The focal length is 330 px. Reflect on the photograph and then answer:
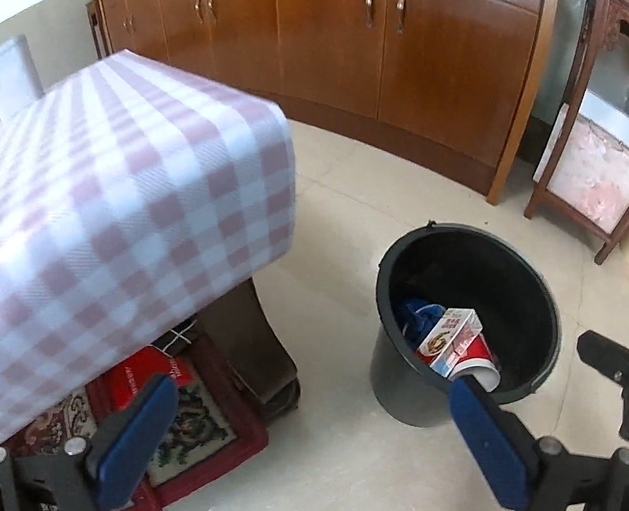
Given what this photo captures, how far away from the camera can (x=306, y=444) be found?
0.44 m

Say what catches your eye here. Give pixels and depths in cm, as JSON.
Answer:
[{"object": "red paper cup", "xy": [476, 363], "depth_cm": 36.5}, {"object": "blue cloth", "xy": [412, 315], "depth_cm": 43.7}, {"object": "black round bin", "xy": [522, 266], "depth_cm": 37.0}, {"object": "pink checked cloth", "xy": [82, 220], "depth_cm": 11.3}, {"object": "red-and-white milk carton", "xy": [449, 339], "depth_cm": 38.8}]

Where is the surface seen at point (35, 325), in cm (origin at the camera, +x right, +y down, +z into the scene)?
(-13.0, 2.9, 10.6)

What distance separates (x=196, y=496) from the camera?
374mm

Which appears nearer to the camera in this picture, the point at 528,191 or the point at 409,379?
the point at 409,379

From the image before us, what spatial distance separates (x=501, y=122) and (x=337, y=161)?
48.3cm

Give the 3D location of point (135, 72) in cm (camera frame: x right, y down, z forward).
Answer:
(-19.7, -21.0, 27.8)

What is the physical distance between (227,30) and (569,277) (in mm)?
1380

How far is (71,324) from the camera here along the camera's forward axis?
122 mm

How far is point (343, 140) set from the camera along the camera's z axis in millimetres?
1018

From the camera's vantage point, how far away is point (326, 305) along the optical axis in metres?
0.61

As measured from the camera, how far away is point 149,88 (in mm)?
217

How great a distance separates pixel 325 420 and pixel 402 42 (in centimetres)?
87.8

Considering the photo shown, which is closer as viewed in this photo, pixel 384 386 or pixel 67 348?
pixel 67 348

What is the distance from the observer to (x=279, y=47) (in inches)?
36.36

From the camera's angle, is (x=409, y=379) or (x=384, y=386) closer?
(x=409, y=379)

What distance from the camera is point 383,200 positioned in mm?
813

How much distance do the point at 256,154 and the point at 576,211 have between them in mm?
932
